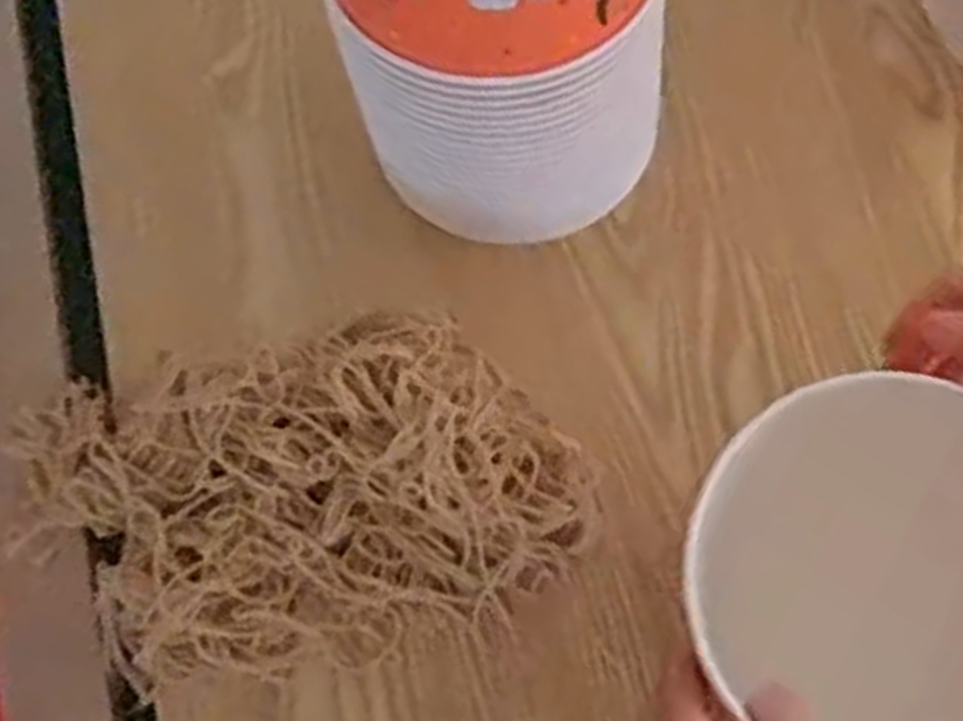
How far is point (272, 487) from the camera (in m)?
0.56
